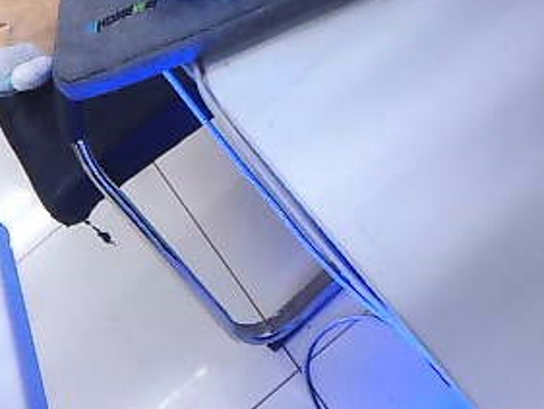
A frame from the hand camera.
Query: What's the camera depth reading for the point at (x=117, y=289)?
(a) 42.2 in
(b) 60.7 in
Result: (b) 60.7 in
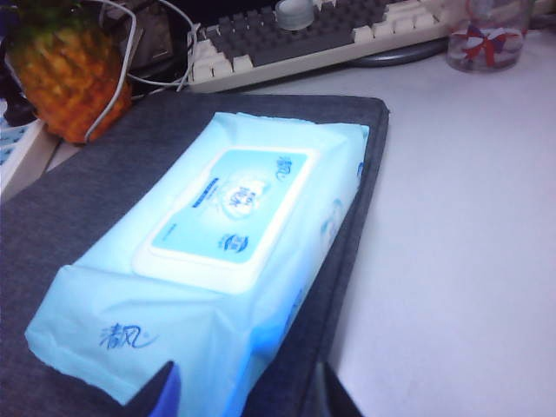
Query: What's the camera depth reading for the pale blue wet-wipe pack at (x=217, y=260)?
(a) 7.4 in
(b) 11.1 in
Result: (a) 7.4 in
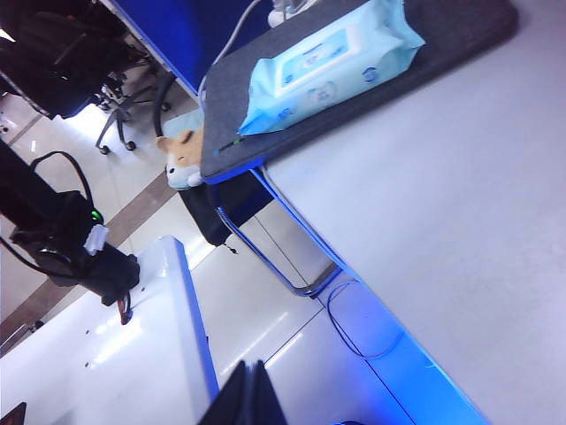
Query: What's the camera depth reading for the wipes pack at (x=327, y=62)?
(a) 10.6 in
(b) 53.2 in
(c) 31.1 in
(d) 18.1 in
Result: (d) 18.1 in
